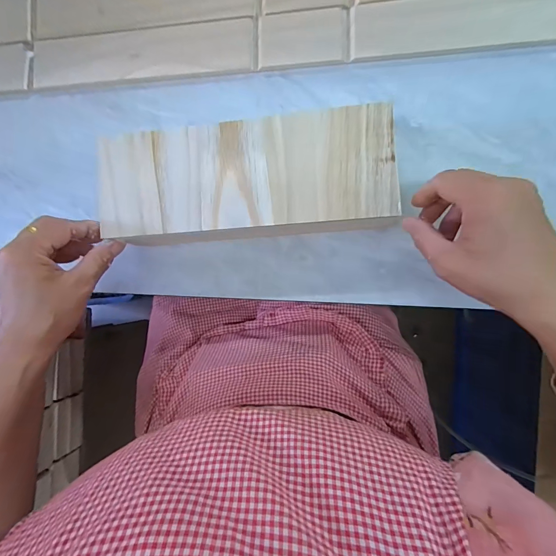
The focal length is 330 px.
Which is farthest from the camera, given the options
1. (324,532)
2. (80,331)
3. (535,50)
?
(80,331)

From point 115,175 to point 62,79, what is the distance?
193mm

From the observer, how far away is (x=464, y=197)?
0.23 m

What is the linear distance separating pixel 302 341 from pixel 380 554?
0.24m

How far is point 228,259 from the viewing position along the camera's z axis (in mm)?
367

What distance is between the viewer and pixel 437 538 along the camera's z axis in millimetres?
148

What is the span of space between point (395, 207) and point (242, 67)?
0.24m

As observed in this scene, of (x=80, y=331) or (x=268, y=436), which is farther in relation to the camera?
(x=80, y=331)

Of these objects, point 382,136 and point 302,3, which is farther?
point 302,3

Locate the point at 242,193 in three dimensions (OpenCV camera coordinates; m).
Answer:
(-0.033, -0.078, 0.299)

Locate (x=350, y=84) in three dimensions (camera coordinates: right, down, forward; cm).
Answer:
(7.7, -20.6, 34.6)

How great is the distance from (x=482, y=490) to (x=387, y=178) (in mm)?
229

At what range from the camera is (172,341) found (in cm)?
44.4

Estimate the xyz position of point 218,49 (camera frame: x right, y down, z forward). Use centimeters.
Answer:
(-6.7, -25.6, 36.6)

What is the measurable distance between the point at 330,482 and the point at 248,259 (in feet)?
0.78

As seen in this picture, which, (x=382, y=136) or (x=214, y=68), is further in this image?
(x=214, y=68)

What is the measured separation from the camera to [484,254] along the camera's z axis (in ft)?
0.73

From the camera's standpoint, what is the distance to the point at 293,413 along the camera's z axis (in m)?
0.21

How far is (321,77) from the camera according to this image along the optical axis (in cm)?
35.1

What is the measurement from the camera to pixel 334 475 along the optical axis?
0.550 feet

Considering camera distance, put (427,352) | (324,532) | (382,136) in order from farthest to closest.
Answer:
(427,352) → (382,136) → (324,532)

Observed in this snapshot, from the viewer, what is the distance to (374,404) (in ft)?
1.10

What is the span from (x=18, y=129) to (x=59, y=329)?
287 millimetres
